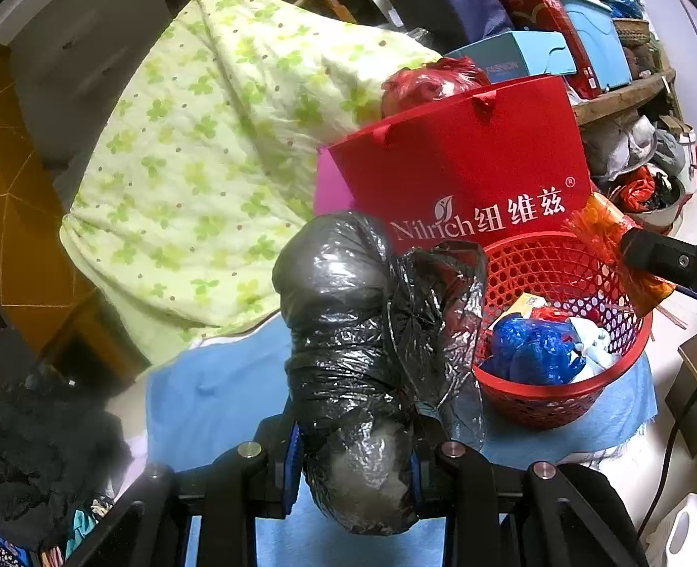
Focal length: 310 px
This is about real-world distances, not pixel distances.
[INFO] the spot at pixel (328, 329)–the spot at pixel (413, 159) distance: 12.3 inches
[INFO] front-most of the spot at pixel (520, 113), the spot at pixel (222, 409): The spot at pixel (520, 113)
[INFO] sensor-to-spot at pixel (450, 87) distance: 17.2 inches
